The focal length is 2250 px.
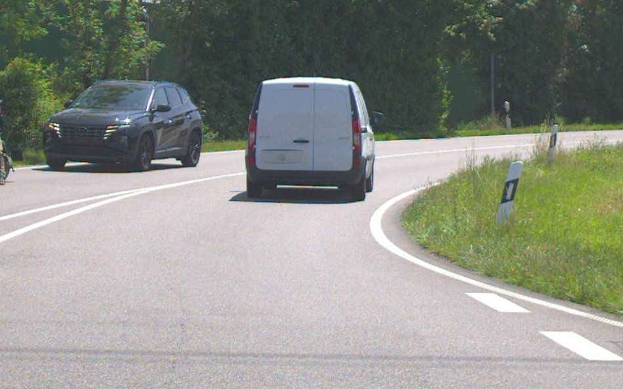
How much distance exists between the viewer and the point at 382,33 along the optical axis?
64796 mm

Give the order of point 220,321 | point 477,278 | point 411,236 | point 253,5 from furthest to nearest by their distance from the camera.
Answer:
point 253,5
point 411,236
point 477,278
point 220,321

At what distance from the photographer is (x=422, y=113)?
217 ft

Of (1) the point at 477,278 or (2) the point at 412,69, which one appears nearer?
(1) the point at 477,278

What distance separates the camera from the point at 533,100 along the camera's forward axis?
75292 millimetres

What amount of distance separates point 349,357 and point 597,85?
66648 mm

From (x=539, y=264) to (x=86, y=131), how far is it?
69.7 feet

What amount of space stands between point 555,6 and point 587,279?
188 ft

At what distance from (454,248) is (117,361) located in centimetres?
1073

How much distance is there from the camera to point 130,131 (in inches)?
1566

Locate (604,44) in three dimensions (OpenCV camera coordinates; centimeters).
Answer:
(1037, -528, 7968)

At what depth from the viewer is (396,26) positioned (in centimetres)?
6566

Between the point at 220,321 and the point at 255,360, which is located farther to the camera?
the point at 220,321

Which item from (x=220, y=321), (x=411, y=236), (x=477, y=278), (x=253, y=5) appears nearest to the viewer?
(x=220, y=321)

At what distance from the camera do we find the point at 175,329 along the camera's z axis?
14758mm

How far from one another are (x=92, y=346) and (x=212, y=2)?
4559 centimetres

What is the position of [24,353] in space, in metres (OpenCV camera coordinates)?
(-1.68, 0.92, 13.15)

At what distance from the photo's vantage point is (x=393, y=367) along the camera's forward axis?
13086mm

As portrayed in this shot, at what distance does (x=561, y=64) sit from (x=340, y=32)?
1563 centimetres

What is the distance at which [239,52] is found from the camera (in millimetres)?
59867

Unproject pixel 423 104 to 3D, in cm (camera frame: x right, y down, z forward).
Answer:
(331, -265, 6670)

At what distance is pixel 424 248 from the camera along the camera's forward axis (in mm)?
23089
